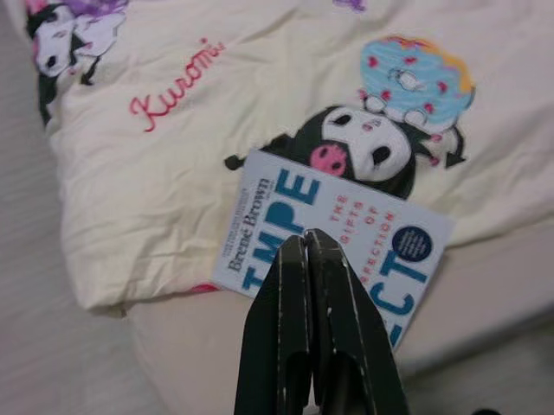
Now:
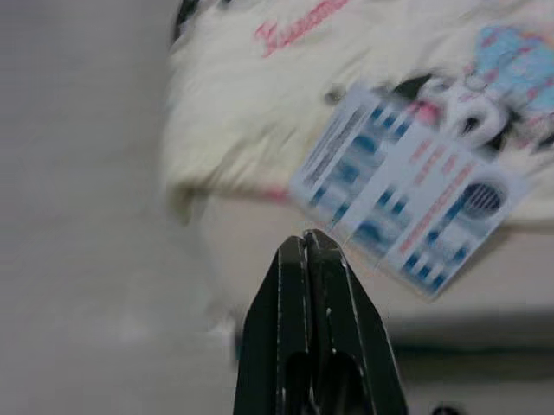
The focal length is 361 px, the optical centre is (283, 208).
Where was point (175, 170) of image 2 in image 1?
[83, 292]
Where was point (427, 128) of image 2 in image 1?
[338, 176]
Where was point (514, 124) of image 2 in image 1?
[422, 142]
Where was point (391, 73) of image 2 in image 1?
[288, 117]
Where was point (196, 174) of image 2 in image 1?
[108, 290]
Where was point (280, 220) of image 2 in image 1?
[217, 309]
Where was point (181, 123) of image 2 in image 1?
[76, 232]
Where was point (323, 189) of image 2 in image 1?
[252, 268]
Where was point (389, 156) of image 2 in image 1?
[309, 217]
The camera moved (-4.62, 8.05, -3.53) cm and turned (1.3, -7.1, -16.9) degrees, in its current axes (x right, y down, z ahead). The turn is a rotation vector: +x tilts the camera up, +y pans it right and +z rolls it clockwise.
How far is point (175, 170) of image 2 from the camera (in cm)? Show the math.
In image 1: (83, 292)
Lens distortion: small
Corrected for the turn = (83, 292) rotated by (-1.3, 7.1, 16.9) degrees = (121, 243)
Disparity in y = 243 − 170 = 73 px
Pixels from centre = 243 − 208 = 35 px
Depth = (focal length × move down − pixels from centre × move ahead) / disparity = (361 × 8.05 − 35 × (-3.53)) / 73 = (2906.05 − (-123.55)) / 73 = 3029.6 / 73 = 41.5 cm
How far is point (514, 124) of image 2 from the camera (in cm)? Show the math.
In image 1: (422, 142)
Lens distortion: small
Corrected for the turn = (422, 142) rotated by (-1.3, 7.1, 16.9) degrees = (488, 199)
Disparity in y = 199 − 124 = 75 px
Pixels from centre = 199 − 208 = -9 px
Depth = (focal length × move down − pixels from centre × move ahead) / disparity = (361 × 8.05 − (-9) × (-3.53)) / 75 = (2906.05 − 31.77) / 75 = 2874.28 / 75 = 38.3 cm
